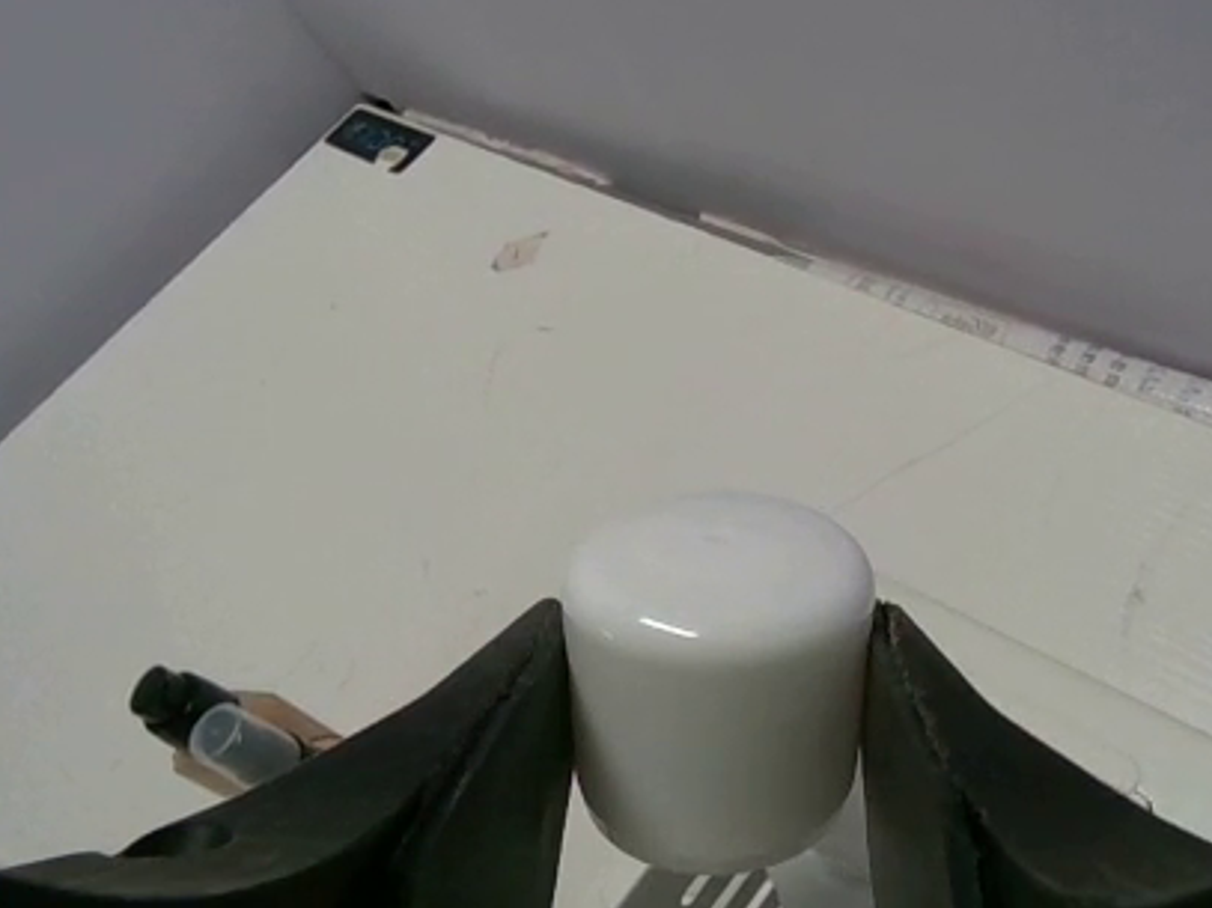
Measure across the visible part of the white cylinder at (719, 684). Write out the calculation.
Physical size ≈ 4.1 cm
Opposite edges: (719, 495), (719, 870)
Size in pixels = 870 - 495 = 375 px
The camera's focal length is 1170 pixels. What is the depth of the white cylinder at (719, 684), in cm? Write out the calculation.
Distance = focal length * physical size / size in pixels = 1170 * 4.1 / 375 = 12.8 cm
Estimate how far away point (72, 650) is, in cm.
56.6
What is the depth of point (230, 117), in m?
0.784
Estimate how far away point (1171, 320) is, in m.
0.406
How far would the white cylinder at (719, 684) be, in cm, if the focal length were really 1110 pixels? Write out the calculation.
Distance = focal length * physical size / size in pixels = 1110 * 4.1 / 375 = 12.1 cm
